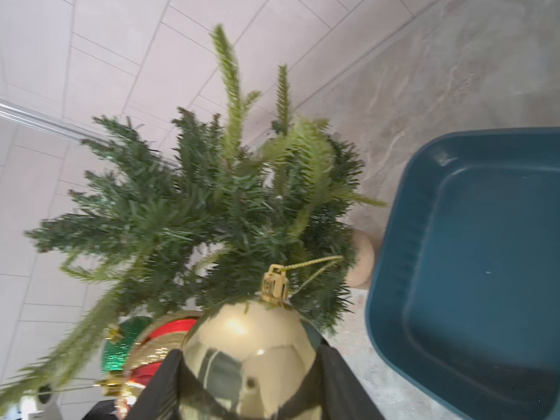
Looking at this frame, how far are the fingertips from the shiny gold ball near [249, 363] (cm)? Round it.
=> around 2 cm
